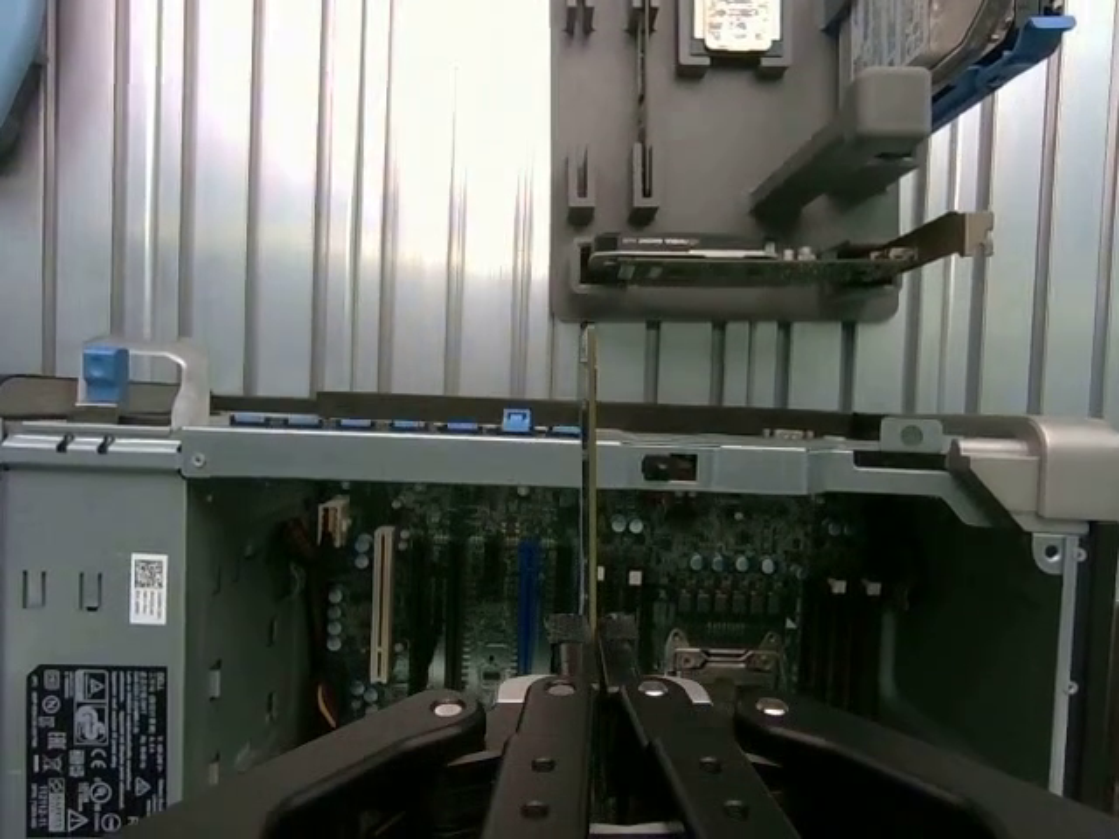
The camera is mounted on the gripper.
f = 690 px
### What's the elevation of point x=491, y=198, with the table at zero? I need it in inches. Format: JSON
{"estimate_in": 0.0}

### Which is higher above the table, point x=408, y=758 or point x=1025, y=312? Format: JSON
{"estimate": "point x=408, y=758"}

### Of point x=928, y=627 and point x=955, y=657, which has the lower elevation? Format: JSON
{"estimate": "point x=928, y=627"}

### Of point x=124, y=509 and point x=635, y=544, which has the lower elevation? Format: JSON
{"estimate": "point x=635, y=544"}

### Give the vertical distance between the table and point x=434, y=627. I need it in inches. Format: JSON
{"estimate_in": 0.6}

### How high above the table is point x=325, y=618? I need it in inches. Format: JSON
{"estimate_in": 0.7}

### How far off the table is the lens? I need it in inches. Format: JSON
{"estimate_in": 16.1}

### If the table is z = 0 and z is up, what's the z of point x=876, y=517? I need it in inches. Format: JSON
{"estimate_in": 0.6}

